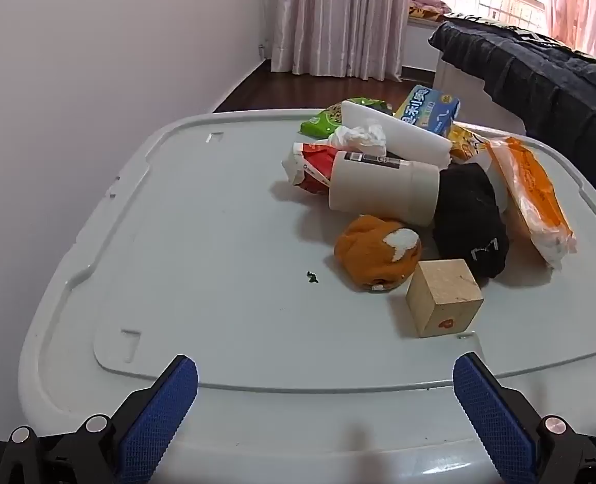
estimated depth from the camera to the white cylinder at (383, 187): 21.0 cm
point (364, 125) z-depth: 27.0 cm
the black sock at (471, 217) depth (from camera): 19.4 cm
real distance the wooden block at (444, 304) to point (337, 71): 190.9 cm
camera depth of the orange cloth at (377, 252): 20.2 cm
